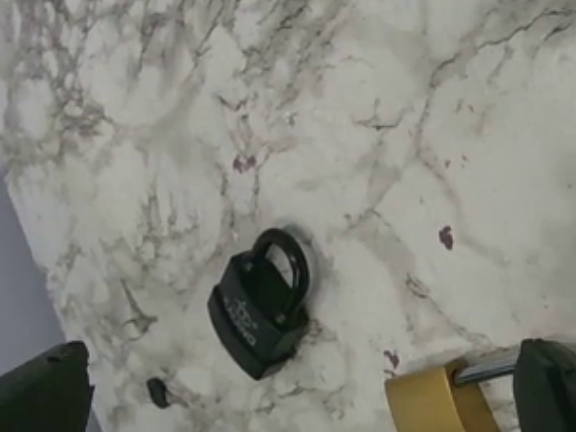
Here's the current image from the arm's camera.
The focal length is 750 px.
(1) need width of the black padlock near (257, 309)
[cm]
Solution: 5.5
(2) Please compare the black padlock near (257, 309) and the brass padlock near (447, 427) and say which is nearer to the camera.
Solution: brass padlock
